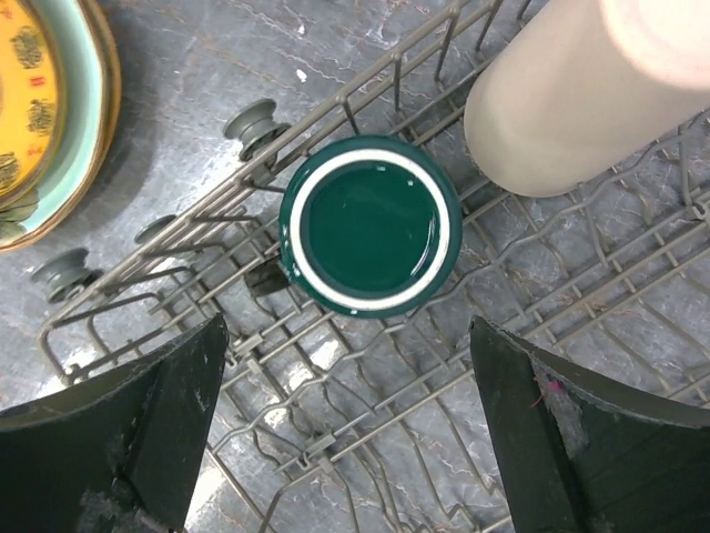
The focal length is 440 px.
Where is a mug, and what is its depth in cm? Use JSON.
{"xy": [368, 225], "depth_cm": 19.0}
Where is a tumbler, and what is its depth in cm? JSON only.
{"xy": [566, 100], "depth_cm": 15.7}
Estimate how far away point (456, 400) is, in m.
0.294
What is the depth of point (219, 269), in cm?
29.4
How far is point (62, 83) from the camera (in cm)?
25.0
